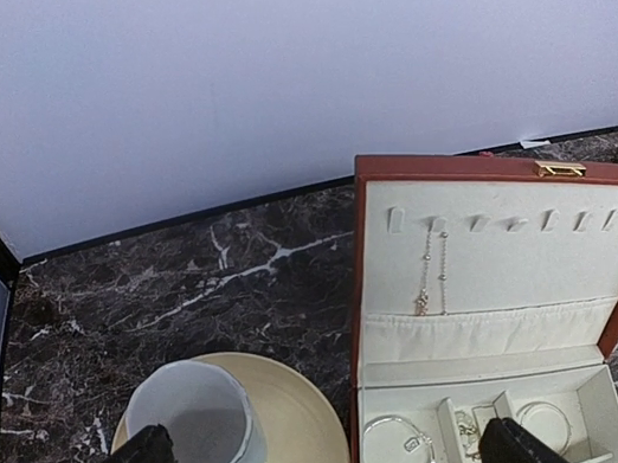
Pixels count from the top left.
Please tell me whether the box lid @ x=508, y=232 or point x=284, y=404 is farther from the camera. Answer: Point x=284, y=404
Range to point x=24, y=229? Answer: 45.9 cm
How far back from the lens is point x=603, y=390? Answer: 26.9 cm
